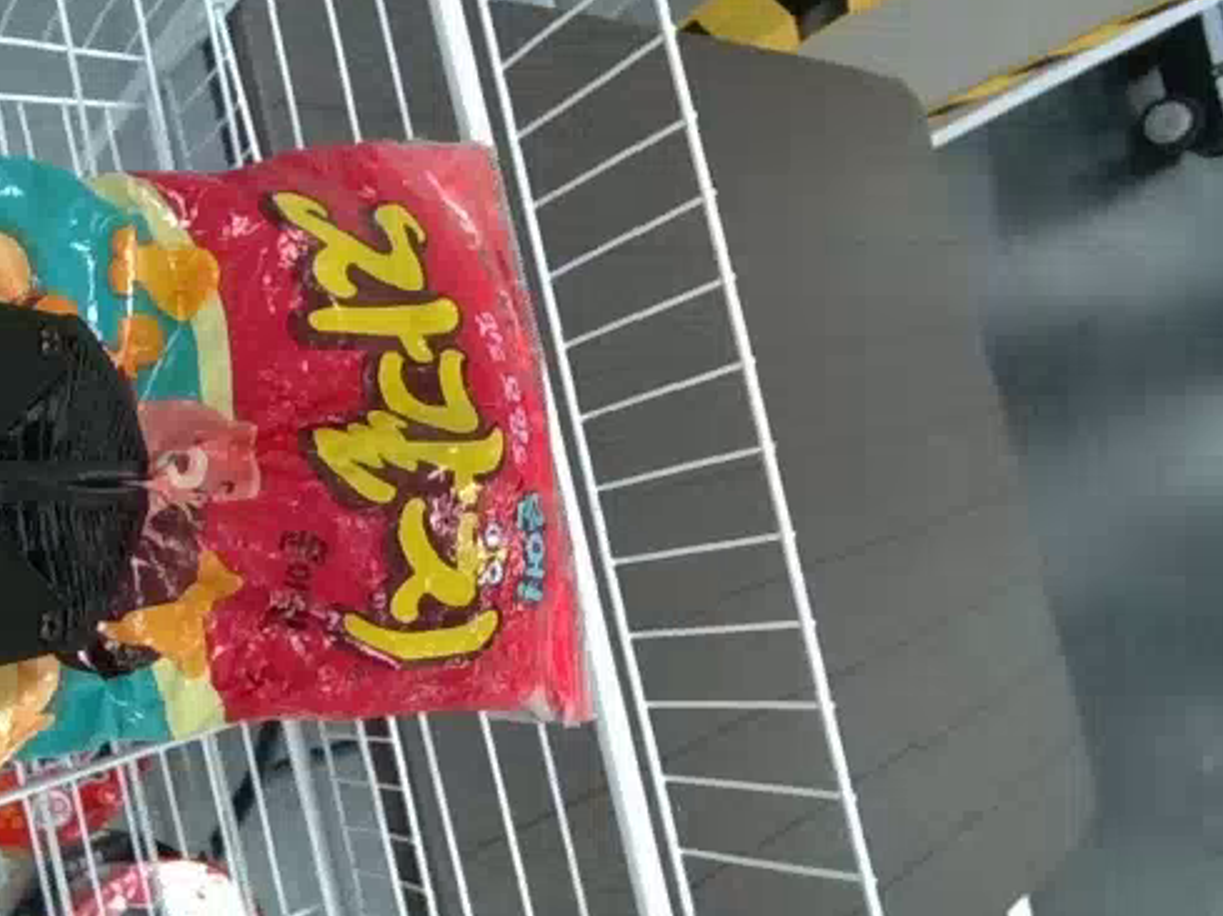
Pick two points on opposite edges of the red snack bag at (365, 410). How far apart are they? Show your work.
Real size ≈ 15.0 cm
Edge pixels: (332, 148), (403, 712)
Apparent size = √((403 - 332)² + (712 - 148)²) = 568 px
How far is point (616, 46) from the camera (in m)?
0.726
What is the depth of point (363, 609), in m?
0.225
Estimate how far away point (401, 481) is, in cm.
22.6
